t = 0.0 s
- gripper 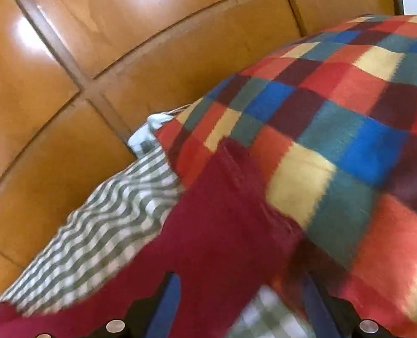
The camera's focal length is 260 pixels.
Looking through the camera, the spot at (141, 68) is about 39.3 cm away.
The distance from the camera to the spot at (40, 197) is 41.2 cm.
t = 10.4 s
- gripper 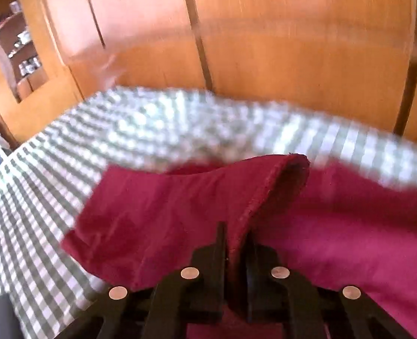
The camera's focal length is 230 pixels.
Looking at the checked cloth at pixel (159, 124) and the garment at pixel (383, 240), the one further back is the checked cloth.
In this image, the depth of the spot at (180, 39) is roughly 45.0 cm.
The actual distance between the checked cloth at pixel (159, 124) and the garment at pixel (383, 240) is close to 39.2 cm.
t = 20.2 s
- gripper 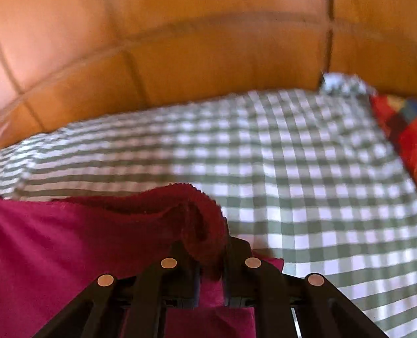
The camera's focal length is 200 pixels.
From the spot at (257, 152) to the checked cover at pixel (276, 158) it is 2.6 cm.
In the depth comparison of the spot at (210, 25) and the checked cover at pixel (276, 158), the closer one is the checked cover at pixel (276, 158).
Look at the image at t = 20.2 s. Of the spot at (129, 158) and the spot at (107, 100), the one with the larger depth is the spot at (107, 100).
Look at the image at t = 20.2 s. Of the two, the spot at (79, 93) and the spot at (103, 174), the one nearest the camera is the spot at (103, 174).
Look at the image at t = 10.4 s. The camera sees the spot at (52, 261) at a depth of 25.7 cm.
